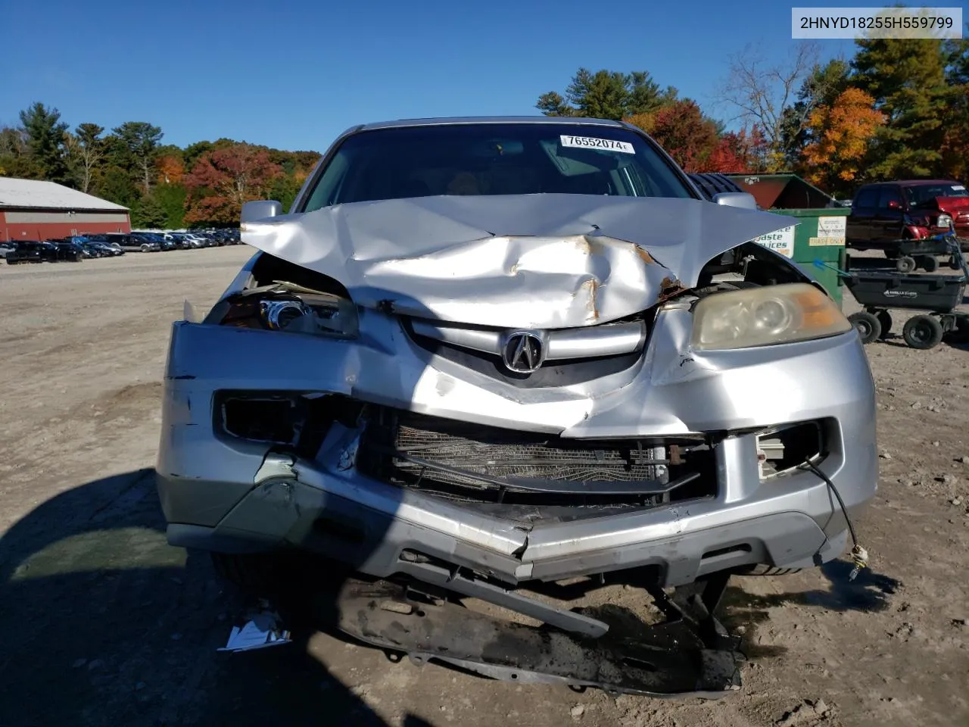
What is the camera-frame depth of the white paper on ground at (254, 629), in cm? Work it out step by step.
Edge pixels: (218, 649), (290, 635)
True size parallel to the image plane ≈ 24.2 cm
Apparent size = √((290 - 218)² + (649 - 635)²) = 73 px
Focal length ≈ 720 px
Distance = focal length × true size / apparent size = 720 × 24.2 / 73 = 238.7 cm
